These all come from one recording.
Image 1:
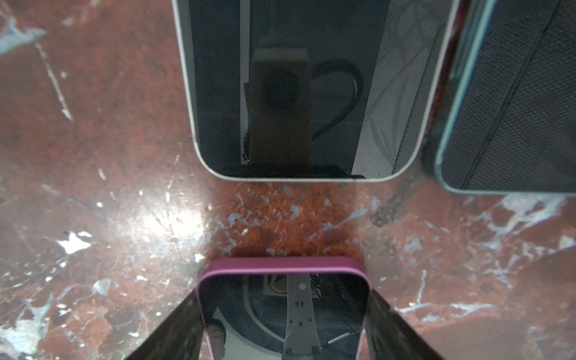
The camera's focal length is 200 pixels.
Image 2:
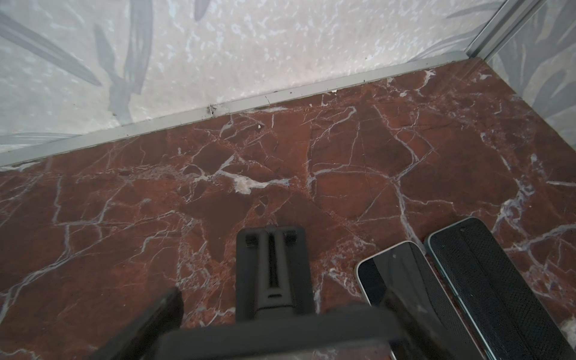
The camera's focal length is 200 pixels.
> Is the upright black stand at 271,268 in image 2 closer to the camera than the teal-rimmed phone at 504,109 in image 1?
No.
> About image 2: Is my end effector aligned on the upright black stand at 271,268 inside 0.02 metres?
No.
